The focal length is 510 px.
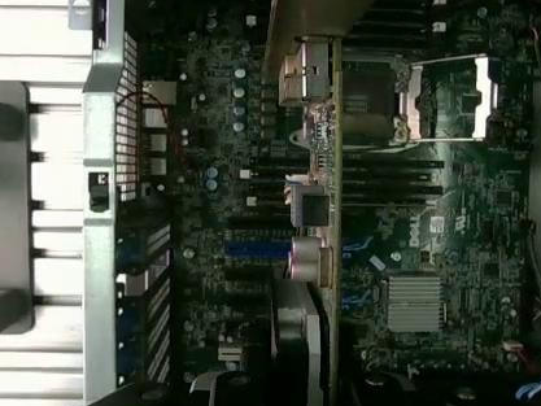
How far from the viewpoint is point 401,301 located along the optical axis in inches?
16.01

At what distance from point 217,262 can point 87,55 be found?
0.651 ft

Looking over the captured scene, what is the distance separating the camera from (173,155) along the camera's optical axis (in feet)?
1.303

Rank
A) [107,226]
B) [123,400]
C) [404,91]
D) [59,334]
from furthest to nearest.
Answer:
[59,334] > [404,91] > [107,226] > [123,400]

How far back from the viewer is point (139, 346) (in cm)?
29.9

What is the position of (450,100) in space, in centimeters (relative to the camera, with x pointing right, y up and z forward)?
(14.3, 8.1, 40.3)

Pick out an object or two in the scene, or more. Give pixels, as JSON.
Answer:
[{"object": "gpu", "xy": [315, 134]}]

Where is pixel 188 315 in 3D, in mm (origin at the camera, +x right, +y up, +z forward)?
(-65, -90, 409)

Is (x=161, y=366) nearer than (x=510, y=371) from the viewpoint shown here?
Yes

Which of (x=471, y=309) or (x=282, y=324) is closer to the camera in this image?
(x=282, y=324)

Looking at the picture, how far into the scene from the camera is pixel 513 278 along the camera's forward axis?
41.4 centimetres

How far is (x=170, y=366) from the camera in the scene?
403 millimetres

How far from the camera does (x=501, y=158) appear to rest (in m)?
0.408

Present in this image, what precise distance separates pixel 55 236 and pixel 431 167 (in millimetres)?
311

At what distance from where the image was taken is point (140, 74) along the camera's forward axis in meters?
0.368

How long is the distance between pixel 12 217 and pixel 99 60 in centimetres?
21.1

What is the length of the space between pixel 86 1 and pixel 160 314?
204 millimetres

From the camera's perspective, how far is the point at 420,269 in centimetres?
41.1
